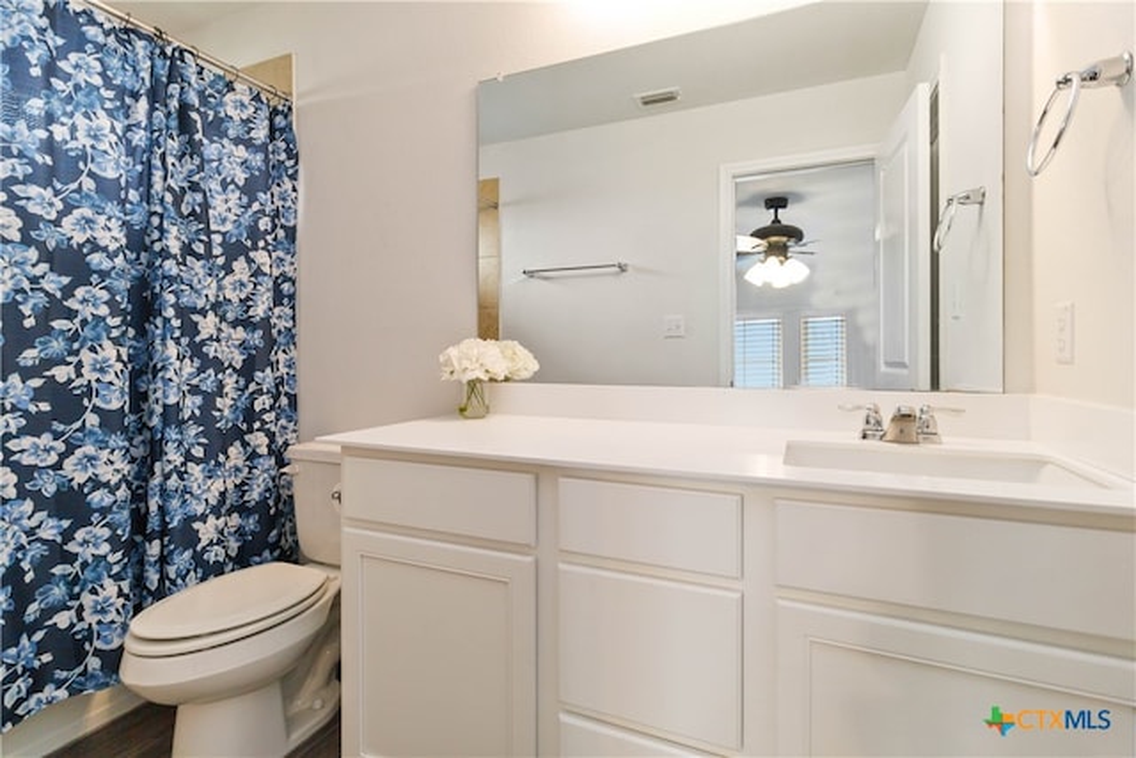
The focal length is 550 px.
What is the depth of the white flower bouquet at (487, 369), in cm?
155.4
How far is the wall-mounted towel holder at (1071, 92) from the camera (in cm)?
85.7
